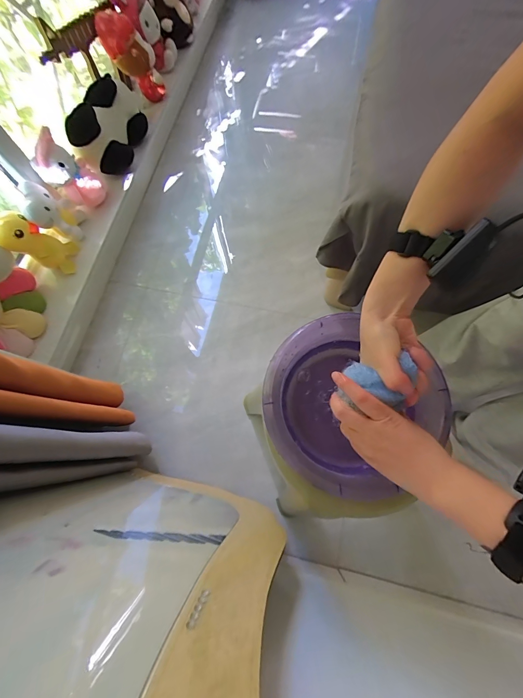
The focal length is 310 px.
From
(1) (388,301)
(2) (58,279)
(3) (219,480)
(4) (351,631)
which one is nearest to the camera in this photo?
(1) (388,301)

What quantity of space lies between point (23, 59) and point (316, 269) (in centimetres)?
155.5

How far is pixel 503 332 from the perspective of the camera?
599mm

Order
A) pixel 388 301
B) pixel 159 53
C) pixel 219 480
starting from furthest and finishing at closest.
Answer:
pixel 159 53 → pixel 219 480 → pixel 388 301

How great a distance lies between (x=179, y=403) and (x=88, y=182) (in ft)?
2.614

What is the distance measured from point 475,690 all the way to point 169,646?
547mm

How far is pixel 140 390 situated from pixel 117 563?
644 millimetres

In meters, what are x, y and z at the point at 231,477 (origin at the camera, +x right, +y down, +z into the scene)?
(-0.089, 0.384, 0.928)

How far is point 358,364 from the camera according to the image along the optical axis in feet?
1.237

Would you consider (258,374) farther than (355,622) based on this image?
Yes

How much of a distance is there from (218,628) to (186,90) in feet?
6.341

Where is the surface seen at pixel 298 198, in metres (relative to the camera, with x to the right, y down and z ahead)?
(0.147, -0.602, 1.247)

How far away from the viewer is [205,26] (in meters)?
1.535

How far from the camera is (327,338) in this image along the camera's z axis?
0.488 metres

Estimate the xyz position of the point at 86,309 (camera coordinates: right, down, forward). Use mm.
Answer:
(-627, -142, 1112)

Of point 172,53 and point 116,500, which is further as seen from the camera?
point 172,53

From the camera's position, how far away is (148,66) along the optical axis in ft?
4.028

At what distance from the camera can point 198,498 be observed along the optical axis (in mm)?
787

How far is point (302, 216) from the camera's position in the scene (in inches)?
48.20

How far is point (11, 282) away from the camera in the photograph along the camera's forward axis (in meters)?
0.939

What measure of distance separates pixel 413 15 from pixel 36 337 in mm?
1448

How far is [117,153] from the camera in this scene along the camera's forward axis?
109.8 centimetres

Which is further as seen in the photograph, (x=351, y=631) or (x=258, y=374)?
(x=258, y=374)
